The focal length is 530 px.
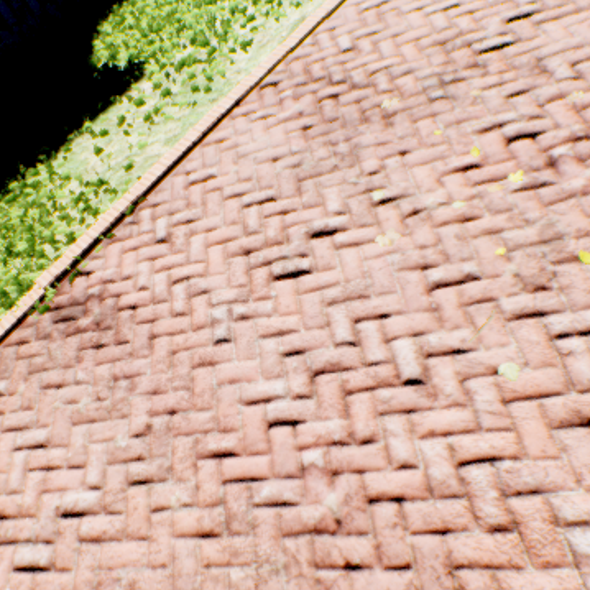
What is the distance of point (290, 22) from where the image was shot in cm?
615

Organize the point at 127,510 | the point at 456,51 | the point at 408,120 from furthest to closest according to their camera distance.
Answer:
the point at 456,51
the point at 408,120
the point at 127,510

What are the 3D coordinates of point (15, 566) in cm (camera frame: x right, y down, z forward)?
(-182, 176, 306)

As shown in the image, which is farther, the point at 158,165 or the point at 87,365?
the point at 158,165

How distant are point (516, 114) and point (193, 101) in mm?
3267

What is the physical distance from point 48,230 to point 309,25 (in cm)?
346

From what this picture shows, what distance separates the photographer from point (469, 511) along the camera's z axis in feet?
8.81

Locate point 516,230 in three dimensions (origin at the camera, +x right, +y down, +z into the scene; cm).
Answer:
(137, -38, 364)

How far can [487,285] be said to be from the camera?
3.45 meters

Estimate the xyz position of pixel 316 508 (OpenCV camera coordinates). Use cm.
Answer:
(10, 119, 286)

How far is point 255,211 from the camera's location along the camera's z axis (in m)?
4.44

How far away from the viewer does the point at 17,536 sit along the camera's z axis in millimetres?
3179

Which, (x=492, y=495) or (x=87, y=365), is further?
(x=87, y=365)

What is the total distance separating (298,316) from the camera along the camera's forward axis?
368cm

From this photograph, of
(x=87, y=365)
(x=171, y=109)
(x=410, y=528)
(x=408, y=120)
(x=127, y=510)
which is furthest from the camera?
(x=171, y=109)

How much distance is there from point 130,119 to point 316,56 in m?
2.12

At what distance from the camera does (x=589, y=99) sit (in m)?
4.17

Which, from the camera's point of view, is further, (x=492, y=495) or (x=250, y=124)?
(x=250, y=124)

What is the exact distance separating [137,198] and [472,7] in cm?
350

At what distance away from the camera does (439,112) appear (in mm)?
4517

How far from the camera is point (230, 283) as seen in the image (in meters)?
4.03

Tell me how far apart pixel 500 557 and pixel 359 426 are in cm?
94

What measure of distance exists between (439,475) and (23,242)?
435cm
